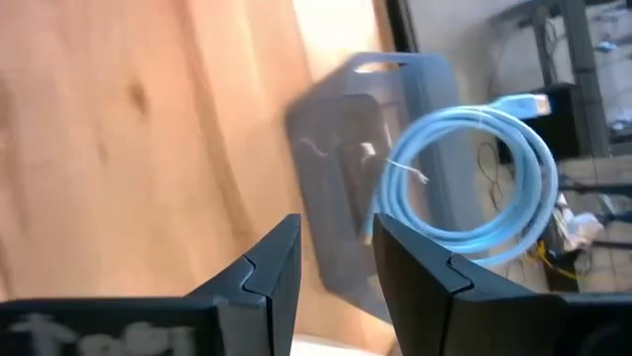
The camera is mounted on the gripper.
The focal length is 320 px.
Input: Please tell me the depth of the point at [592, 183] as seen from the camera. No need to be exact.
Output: around 2.81 metres
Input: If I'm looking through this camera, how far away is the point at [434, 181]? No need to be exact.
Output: around 0.31 metres
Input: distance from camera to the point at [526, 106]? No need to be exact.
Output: around 0.27 metres
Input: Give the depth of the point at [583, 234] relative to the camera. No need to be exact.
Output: around 2.63 metres
